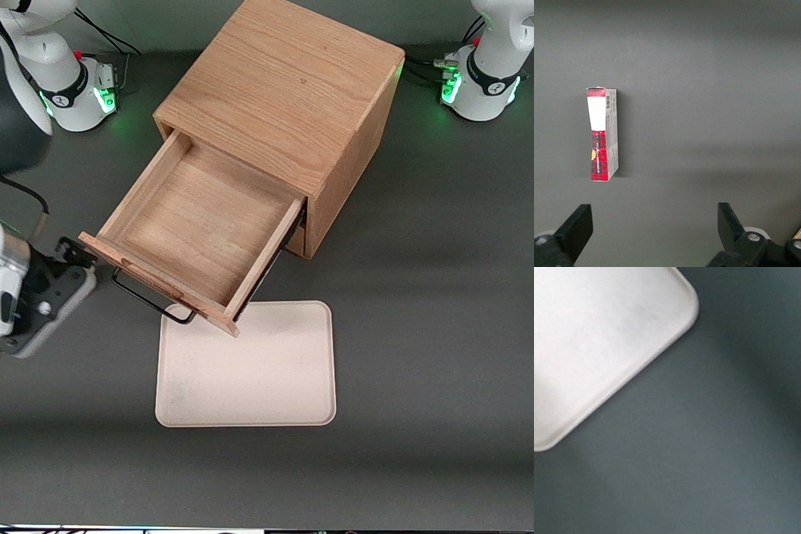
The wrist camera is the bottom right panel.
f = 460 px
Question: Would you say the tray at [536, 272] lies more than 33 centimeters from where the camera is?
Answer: yes

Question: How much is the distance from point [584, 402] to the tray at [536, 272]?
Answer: 16.0 centimeters

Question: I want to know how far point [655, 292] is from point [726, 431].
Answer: 18.2 centimeters

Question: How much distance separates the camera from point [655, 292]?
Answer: 52.7 centimeters

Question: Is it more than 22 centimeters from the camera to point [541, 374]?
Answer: yes

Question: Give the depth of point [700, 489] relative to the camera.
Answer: 55.3 centimeters

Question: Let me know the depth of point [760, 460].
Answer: 55.6 centimeters

